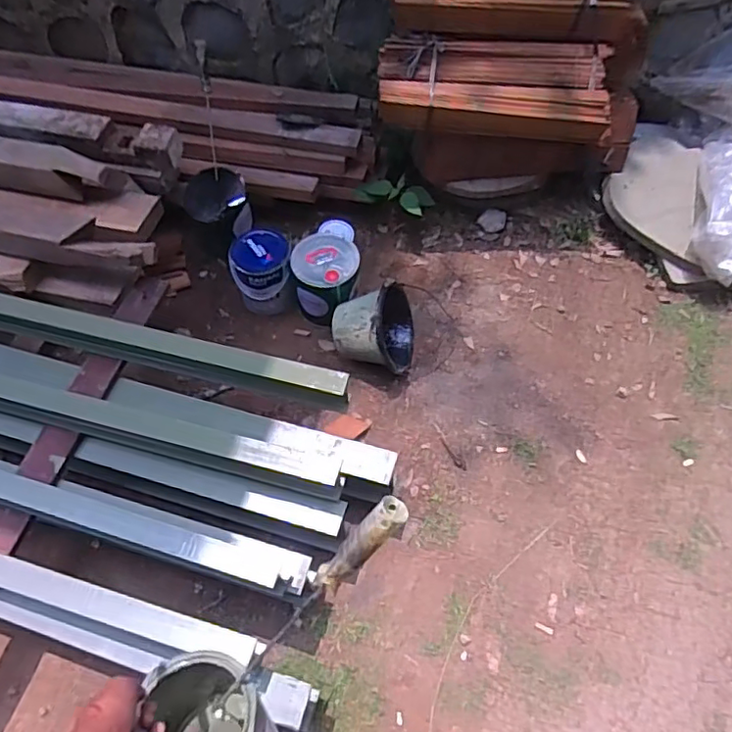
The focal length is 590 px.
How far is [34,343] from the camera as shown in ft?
5.388

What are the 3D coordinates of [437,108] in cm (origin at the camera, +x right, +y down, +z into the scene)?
(19.9, -71.5, 164.7)

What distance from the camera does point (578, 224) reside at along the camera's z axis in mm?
1901

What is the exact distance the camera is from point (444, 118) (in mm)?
1682

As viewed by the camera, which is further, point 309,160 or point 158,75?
point 158,75

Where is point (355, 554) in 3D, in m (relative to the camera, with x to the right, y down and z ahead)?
(-0.010, 0.183, 0.573)

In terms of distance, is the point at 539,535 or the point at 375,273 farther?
the point at 375,273

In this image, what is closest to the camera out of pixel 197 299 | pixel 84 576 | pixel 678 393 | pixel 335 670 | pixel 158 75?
pixel 335 670

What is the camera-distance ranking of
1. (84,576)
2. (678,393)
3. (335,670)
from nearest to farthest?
(335,670) → (84,576) → (678,393)

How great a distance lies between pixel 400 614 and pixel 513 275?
41.20 inches

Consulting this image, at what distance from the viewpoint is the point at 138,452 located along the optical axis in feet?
4.459

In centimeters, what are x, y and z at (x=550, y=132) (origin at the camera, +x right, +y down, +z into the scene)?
(51.7, -65.4, 166.2)

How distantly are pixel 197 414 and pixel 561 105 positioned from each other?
4.090ft

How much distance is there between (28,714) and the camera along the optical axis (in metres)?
1.248

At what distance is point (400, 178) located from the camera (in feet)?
6.015

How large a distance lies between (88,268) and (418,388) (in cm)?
97.4

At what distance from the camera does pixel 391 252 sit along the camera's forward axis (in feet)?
6.224

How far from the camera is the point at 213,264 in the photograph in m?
1.878

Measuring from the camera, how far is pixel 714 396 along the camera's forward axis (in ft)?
5.396

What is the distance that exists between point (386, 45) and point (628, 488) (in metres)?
1.392

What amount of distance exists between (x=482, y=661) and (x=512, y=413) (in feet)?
2.041

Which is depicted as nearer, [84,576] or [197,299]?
[84,576]

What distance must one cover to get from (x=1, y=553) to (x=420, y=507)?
2.994ft
